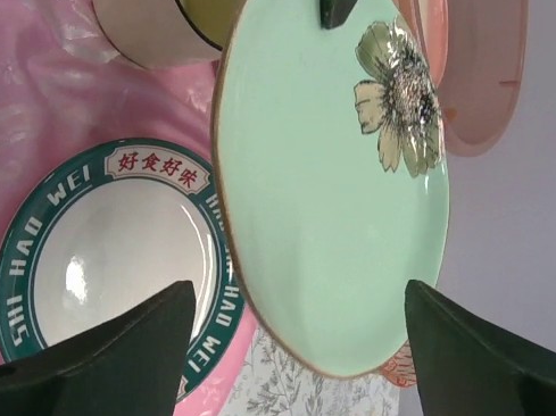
Measured left/right from the fingertips, the pale mug sits 7.7cm to the left.
The off-center distance of the mint-green plate at pixel (x=331, y=164) from the gripper centerline is 1.4cm to the right.
To reach the lettered plate at pixel (x=122, y=223), the hand has to go left.
